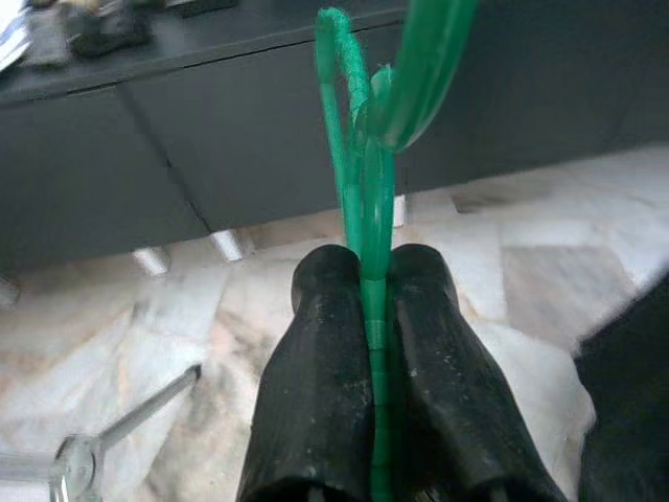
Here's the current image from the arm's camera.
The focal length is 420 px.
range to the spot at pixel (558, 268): 86.8 centimeters
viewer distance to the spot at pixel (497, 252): 90.8 centimeters
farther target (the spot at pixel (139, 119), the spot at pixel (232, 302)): The spot at pixel (232, 302)
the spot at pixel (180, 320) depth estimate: 93.0 centimeters
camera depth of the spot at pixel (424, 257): 8.6 centimeters
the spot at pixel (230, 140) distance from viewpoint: 60.0 centimeters
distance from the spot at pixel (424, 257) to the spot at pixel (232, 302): 89.4 centimeters
